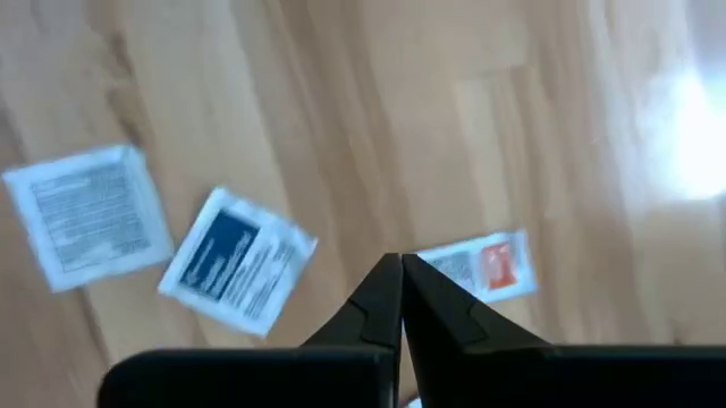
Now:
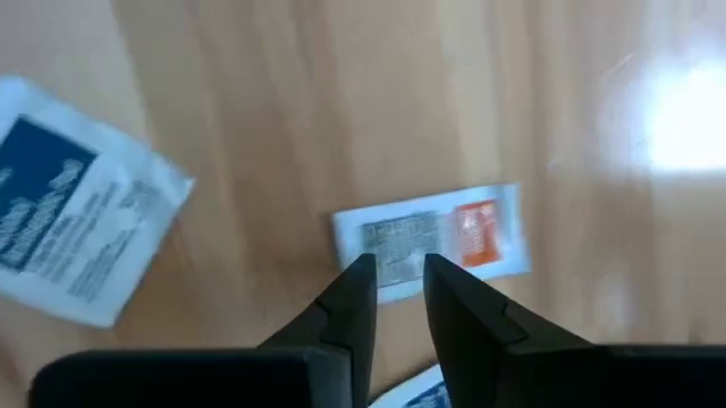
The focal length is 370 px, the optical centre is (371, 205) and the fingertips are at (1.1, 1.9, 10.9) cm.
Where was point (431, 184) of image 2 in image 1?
[465, 233]
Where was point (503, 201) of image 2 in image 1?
[514, 242]
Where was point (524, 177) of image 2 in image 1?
[529, 225]
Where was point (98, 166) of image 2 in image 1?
[261, 234]
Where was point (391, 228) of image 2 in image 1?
[440, 264]
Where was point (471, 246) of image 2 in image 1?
[495, 274]
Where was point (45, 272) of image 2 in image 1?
[232, 302]
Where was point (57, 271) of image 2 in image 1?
[237, 301]
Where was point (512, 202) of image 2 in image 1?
[521, 242]
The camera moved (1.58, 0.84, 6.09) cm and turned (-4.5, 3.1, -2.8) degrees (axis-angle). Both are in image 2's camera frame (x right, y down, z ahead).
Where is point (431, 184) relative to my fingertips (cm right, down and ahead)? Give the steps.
Match in image 1: (465, 233)
Lens distortion: small
Without the rotation = (465, 233) rotated by (4.5, -3.1, 2.8) degrees = (443, 208)
Parallax in y = 208 − 184 = 24 px
Pixels from centre = 208 − 205 = 3 px
Depth = (focal length × move down − pixels from centre × move ahead) / parallax = (370 × 0.84 − 3 × 6.09) / 24 = (310.8 − 18.27) / 24 = 292.53 / 24 = 12.2 cm
Right of the camera = (x − centre x) × depth / focal length = (431 − 371) × 12.2 / 370 = 2.0 cm
Down from the camera = (y − centre y) × depth / focal length = (184 − 205) × 12.2 / 370 = -0.7 cm
From the fingertips = (right, down, depth) − fingertips = (2.0, -0.7, 12.2) − (1.1, 1.9, 10.9) = (0.9, -2.6, 1.3) cm
Between the fingers? no
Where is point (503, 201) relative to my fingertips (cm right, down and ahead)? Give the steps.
Match in image 1: (514, 242)
Lens distortion: small
Without the rotation = (514, 242) rotated by (4.5, -3.1, 2.8) degrees = (490, 219)
Parallax in y = 219 − 201 = 18 px
Pixels from centre = 219 − 205 = 14 px
Depth = (focal length × move down − pixels from centre × move ahead) / parallax = (370 × 0.84 − 14 × 6.09) / 18 = (310.8 − 85.26) / 18 = 225.54 / 18 = 12.5 cm
Right of the camera = (x − centre x) × depth / focal length = (503 − 371) × 12.5 / 370 = 4.5 cm
Down from the camera = (y − centre y) × depth / focal length = (201 − 205) × 12.5 / 370 = -0.1 cm
From the fingertips = (right, down, depth) − fingertips = (4.5, -0.1, 12.5) − (1.1, 1.9, 10.9) = (3.4, -2.0, 1.6) cm
Between the fingers? no
